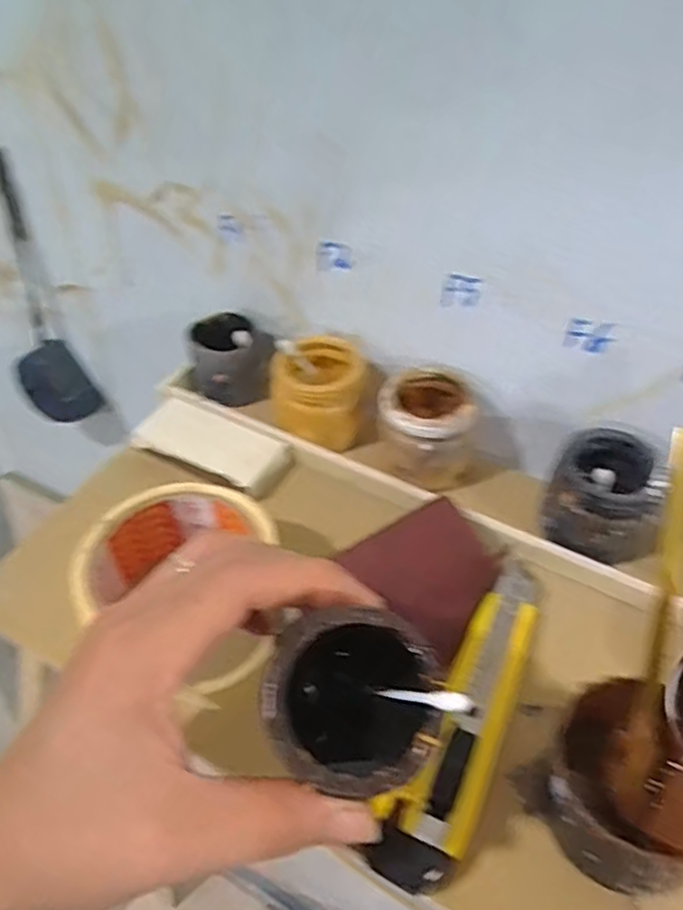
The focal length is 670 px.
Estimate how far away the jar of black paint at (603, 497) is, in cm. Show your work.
Opposite edges: (608, 426), (608, 565)
Actual size across the view ≈ 7.4 cm
Size in pixels = 565 − 426 = 139 px
Distance = focal length × actual size ÷ size in pixels = 670 × 7.4 ÷ 139 = 35.7 cm
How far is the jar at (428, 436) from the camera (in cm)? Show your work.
Opposite edges: (428, 366), (429, 489)
Actual size across the view ≈ 7.4 cm
Size in pixels = √((429 − 428)² + (489 − 366)²) = 123 px
Distance = focal length × actual size ÷ size in pixels = 670 × 7.4 ÷ 123 = 40.3 cm
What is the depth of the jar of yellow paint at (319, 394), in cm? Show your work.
Opposite edges: (329, 335), (329, 450)
Actual size across the view ≈ 7.2 cm
Size in pixels = 450 − 335 = 115 px
Distance = focal length × actual size ÷ size in pixels = 670 × 7.2 ÷ 115 = 41.9 cm
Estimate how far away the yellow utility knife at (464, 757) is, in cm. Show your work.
Opposite edges: (537, 582), (395, 886)
Actual size across the view ≈ 15.3 cm
Size in pixels = √((537 − 395)² + (886 − 582)²) = 336 px
Distance = focal length × actual size ÷ size in pixels = 670 × 15.3 ÷ 336 = 30.5 cm
